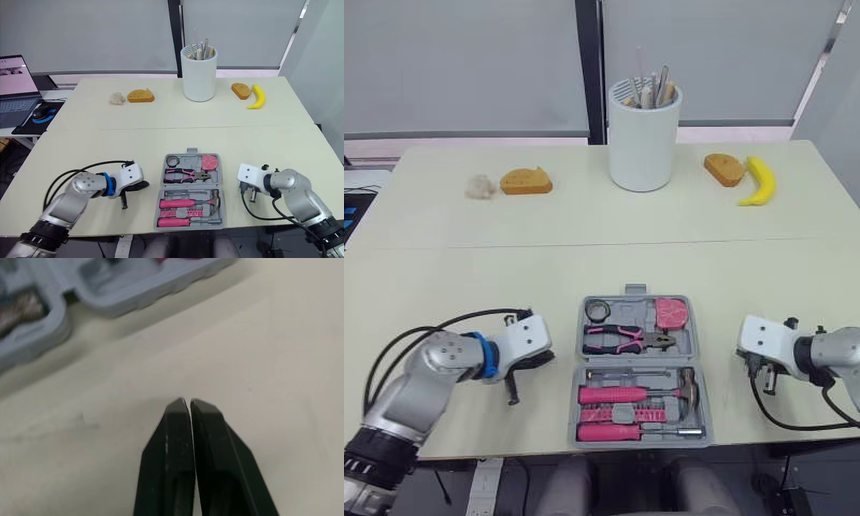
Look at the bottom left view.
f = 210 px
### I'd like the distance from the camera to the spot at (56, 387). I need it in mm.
about 117 mm

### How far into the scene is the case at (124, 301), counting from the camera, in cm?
about 12.0 cm

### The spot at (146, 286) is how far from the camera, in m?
about 0.120 m

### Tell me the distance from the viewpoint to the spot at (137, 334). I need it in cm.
about 12.7 cm

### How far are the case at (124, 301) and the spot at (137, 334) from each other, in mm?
about 20 mm

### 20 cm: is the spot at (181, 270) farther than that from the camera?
no

